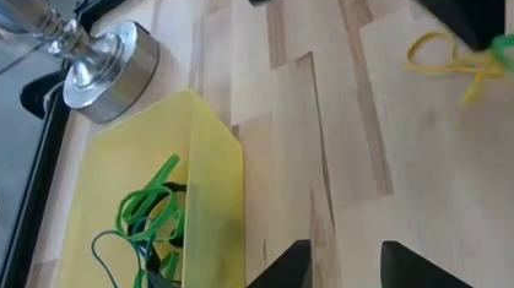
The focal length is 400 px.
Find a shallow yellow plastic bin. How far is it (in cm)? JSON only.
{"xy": [178, 129], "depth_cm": 33.8}
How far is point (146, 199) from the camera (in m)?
0.338
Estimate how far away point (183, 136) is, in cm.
34.6
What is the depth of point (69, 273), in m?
0.291
